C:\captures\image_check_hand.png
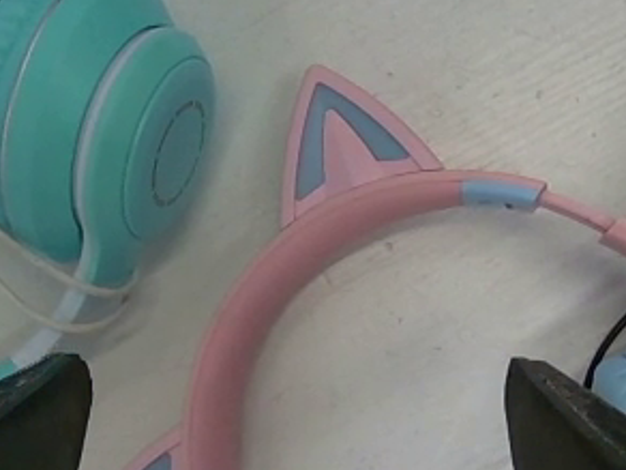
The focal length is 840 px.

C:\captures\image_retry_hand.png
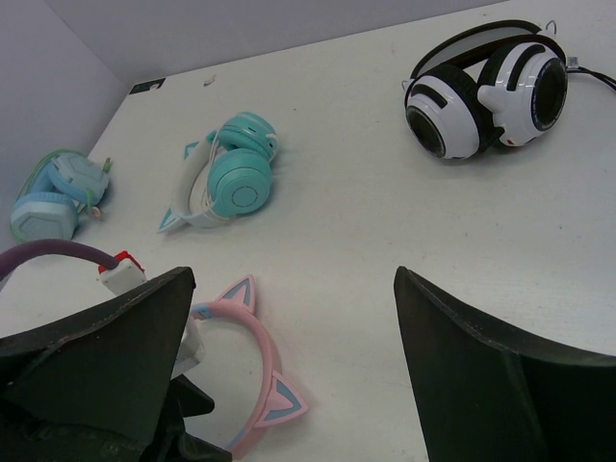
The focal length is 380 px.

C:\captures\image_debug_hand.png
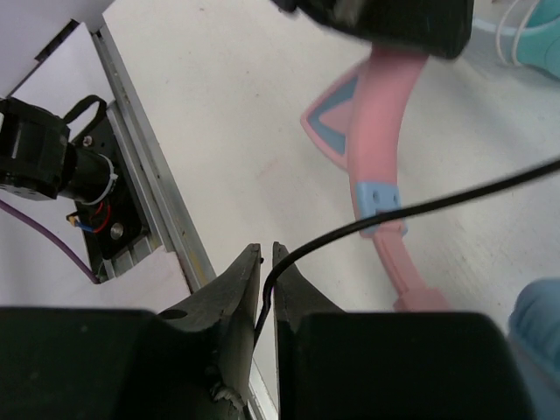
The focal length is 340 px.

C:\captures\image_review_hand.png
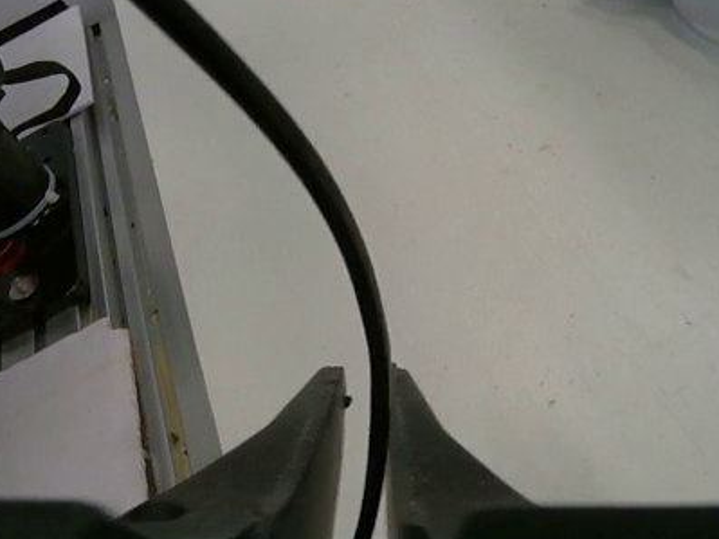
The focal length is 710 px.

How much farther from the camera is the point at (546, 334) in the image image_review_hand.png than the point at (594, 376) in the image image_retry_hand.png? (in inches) 9.5
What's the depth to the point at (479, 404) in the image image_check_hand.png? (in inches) 11.0
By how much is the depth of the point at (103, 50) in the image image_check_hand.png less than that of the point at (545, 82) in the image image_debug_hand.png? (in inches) 1.4
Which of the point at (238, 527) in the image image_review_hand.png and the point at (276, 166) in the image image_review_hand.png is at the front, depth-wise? point at (238, 527) in the image image_review_hand.png
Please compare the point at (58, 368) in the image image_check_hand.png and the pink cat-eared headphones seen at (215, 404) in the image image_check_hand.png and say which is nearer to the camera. point at (58, 368) in the image image_check_hand.png
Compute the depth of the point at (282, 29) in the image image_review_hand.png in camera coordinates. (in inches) 20.9
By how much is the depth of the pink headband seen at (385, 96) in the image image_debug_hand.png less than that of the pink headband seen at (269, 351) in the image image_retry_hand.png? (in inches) 8.9
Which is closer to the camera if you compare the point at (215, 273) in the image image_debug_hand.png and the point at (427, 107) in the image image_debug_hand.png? point at (427, 107) in the image image_debug_hand.png
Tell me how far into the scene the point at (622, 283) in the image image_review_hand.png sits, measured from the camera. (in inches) 11.5
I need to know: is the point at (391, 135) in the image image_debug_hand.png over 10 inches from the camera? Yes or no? No.
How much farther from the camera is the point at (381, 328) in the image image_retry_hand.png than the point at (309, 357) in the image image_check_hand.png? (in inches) 3.2
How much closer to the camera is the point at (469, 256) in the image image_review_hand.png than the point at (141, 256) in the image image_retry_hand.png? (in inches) 9.4
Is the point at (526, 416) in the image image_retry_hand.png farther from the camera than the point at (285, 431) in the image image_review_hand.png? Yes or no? No.
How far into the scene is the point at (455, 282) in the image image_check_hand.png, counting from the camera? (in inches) 11.1
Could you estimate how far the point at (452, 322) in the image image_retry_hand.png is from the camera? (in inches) 3.7
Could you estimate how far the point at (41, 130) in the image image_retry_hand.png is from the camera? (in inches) 29.9
